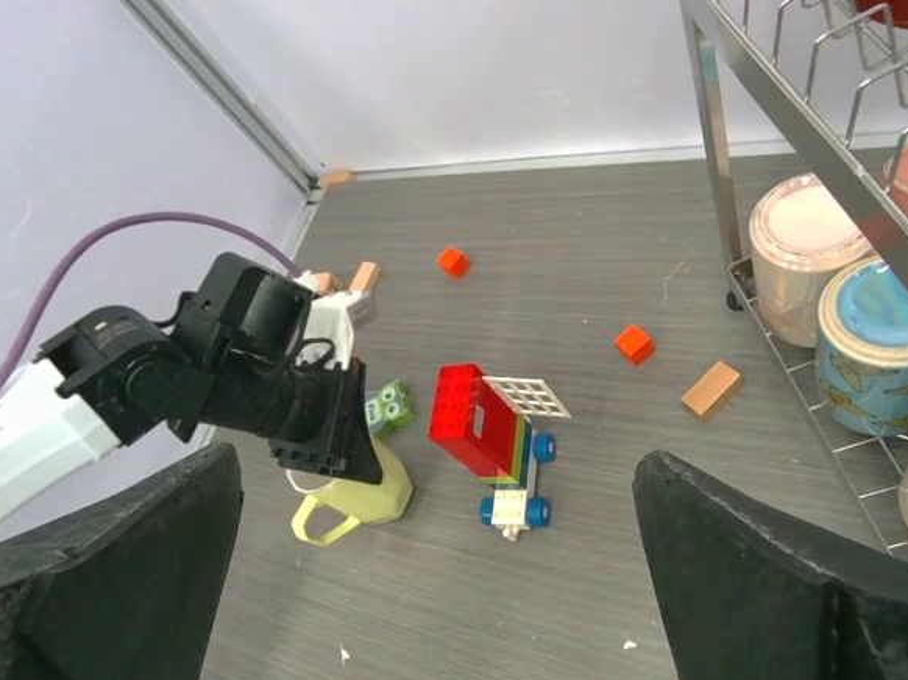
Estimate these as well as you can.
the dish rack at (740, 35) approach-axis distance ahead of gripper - 231 mm
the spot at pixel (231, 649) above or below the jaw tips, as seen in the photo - below
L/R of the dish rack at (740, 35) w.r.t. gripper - right
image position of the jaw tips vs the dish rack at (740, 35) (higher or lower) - lower
